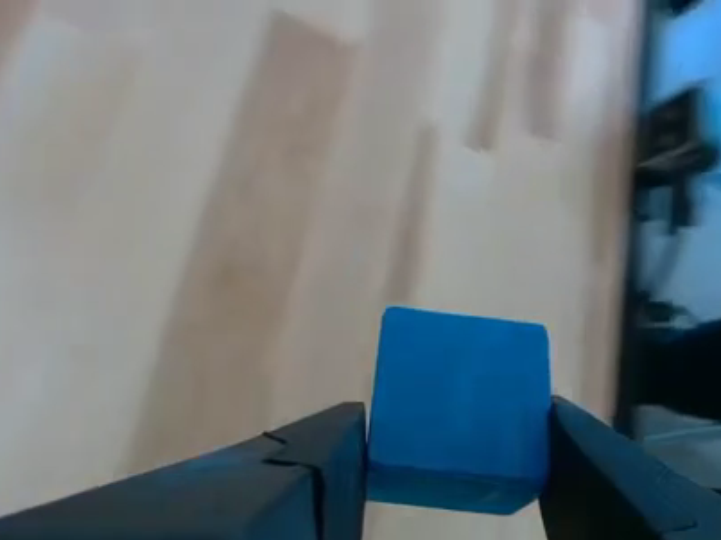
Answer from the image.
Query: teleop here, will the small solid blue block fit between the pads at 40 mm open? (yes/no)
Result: yes
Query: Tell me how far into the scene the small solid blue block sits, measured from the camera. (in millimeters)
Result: 92 mm
